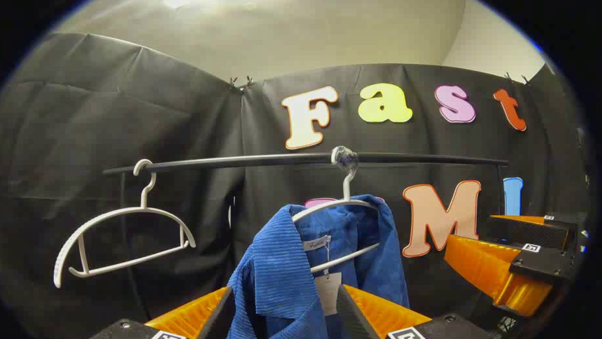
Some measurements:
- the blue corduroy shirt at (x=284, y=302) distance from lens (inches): 6
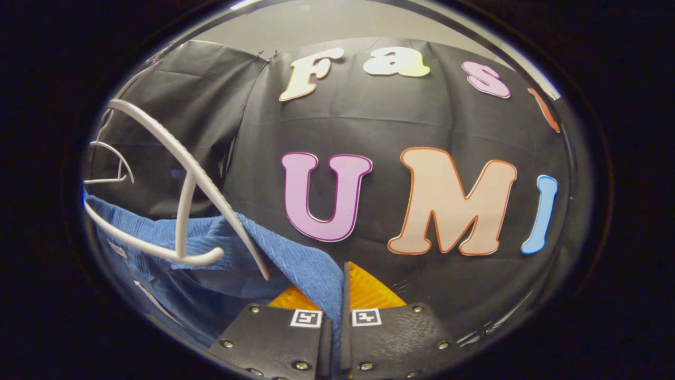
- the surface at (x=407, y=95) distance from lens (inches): 15
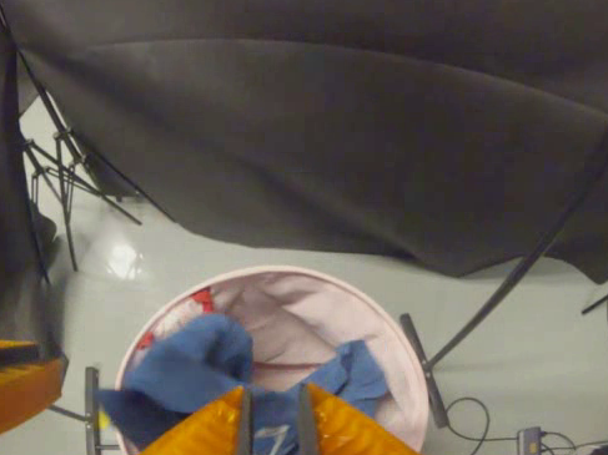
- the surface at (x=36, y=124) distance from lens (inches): 33
